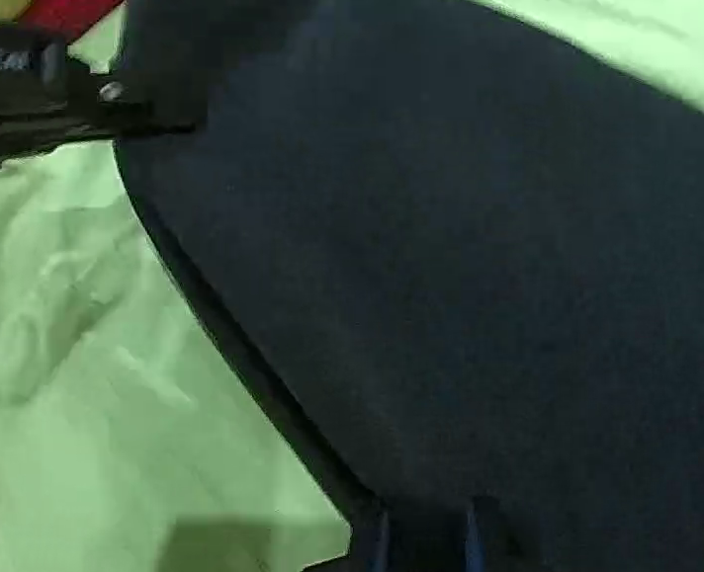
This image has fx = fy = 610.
far object pixel column 152, row 144 vs pixel column 167, row 507 = Pixel column 152, row 144.
Euclidean distance pixel column 589, row 70 to pixel column 167, row 507 = 18.7 centimeters.
farther-by pixel column 101, row 10 vs pixel column 282, row 257 = 15.1 centimeters.
pixel column 592, row 18 camera depth = 19.7 centimeters.
depth at pixel column 589, row 70 = 17.5 centimeters.
